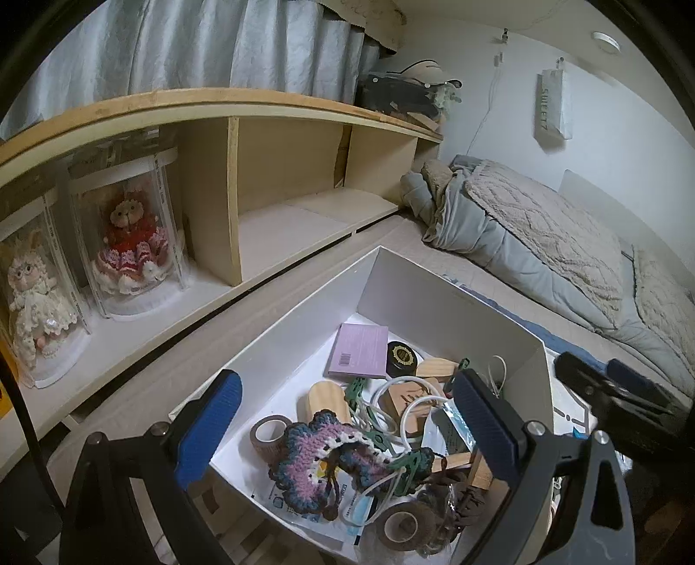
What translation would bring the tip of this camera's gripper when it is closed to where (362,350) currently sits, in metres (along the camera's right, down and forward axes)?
(0.021, 0.028, 0.186)

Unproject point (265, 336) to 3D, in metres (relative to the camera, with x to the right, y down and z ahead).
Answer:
(-0.055, 0.026, 0.179)

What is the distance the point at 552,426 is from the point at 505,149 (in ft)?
3.55

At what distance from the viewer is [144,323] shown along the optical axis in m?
0.29

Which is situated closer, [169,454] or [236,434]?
[169,454]

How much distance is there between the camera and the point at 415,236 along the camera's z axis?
2.399ft

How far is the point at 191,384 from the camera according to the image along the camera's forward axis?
0.27 m

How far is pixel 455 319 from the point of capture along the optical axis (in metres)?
0.33

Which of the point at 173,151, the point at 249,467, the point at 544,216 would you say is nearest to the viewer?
the point at 249,467

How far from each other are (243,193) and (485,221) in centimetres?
63.2

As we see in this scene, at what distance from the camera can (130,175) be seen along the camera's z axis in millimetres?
202

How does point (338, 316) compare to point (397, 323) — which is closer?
point (338, 316)

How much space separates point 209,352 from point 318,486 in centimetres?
22.5

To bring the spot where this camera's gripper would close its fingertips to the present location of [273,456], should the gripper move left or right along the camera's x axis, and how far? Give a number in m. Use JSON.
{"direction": "left", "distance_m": 0.058}

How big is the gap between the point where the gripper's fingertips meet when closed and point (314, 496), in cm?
12.2

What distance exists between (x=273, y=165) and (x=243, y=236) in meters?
0.25

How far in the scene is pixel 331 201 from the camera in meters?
0.77

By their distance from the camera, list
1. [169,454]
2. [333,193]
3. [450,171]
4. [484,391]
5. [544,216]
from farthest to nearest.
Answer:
1. [333,193]
2. [450,171]
3. [544,216]
4. [484,391]
5. [169,454]

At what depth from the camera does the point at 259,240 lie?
507 mm

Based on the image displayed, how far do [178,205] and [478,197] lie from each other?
2.282 feet

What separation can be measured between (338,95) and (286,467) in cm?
101.6

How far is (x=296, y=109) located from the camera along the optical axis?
302mm

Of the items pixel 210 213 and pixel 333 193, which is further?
pixel 333 193

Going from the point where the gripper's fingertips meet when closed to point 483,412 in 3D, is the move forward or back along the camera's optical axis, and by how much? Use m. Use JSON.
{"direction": "back", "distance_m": 0.051}

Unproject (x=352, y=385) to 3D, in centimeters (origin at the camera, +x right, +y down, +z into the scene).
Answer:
(0.8, 9.2, 27.4)

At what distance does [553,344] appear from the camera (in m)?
0.41

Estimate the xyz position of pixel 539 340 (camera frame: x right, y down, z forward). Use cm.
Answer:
(24.8, 5.4, 27.3)
